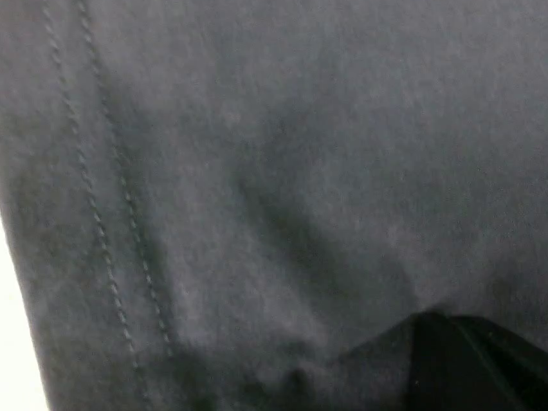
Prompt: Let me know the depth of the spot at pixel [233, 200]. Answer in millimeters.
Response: 112 millimeters.

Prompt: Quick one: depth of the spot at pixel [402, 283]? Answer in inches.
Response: 4.5 inches.

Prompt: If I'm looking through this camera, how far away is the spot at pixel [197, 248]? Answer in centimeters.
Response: 11.1 centimeters.

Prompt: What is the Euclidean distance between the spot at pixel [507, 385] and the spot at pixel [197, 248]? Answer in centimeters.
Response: 5.8 centimeters.

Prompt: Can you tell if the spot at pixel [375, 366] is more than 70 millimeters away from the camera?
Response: Yes.

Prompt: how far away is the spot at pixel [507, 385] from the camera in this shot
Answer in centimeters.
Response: 9.3 centimeters.

